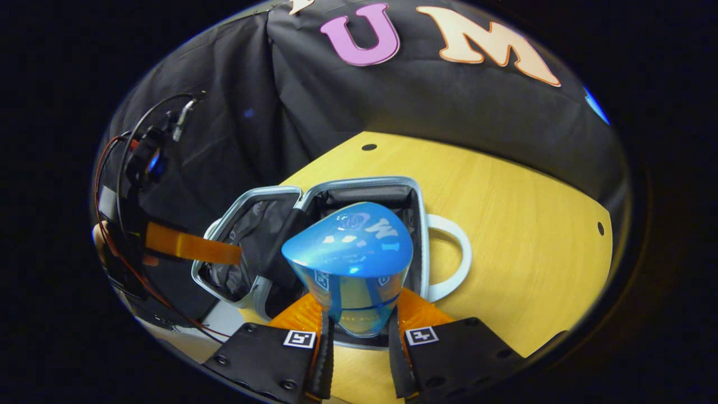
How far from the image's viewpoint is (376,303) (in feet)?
0.244

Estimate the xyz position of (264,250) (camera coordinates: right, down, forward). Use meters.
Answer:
(-0.169, 0.085, 0.287)

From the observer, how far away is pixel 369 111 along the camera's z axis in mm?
617

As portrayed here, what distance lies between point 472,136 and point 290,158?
0.894 m

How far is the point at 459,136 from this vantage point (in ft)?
1.593

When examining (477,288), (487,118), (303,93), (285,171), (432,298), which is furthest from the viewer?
(285,171)

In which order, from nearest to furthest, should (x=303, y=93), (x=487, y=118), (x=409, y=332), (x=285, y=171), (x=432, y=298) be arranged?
(x=409, y=332), (x=432, y=298), (x=487, y=118), (x=303, y=93), (x=285, y=171)

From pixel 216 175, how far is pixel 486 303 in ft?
3.489

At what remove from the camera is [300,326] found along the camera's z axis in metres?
0.077

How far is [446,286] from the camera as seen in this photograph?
0.186 metres

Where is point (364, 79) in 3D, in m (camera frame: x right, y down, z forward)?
(0.022, -0.520, 0.487)

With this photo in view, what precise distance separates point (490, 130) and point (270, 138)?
0.949m

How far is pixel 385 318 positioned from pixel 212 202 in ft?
3.262

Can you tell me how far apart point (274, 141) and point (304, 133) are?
172 mm

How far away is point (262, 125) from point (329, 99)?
36.4 cm

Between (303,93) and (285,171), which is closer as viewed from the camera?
(303,93)

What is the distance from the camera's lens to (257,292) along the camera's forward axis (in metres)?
0.198

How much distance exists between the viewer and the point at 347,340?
0.155 meters

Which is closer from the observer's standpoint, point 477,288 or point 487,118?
point 477,288

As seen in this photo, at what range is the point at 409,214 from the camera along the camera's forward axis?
0.317m

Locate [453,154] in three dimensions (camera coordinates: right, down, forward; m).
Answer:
(0.301, -0.197, 0.497)

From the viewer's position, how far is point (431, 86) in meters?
0.391

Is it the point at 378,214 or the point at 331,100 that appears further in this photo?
the point at 331,100
